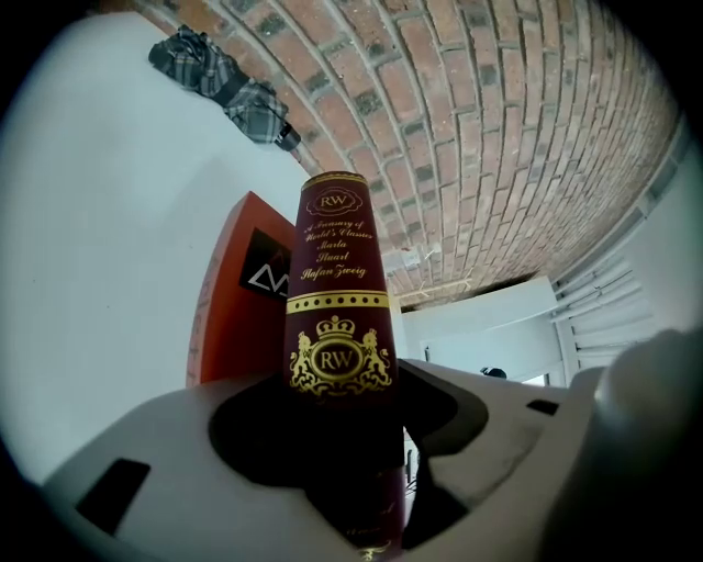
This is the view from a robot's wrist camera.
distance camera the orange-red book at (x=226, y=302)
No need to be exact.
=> ~9 cm
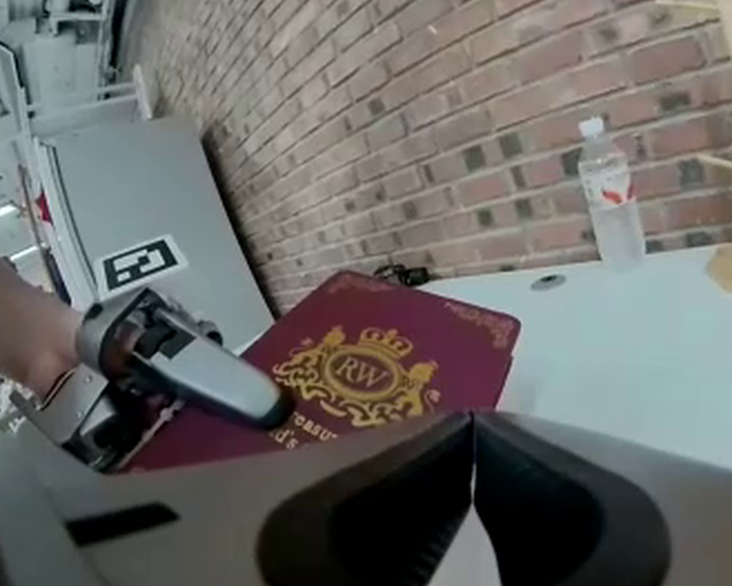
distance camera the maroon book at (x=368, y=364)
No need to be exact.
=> ~21 cm
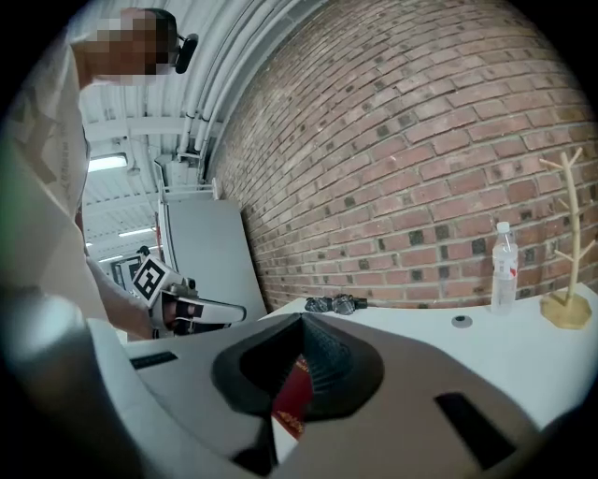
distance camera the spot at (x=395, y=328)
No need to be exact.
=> ~32 cm
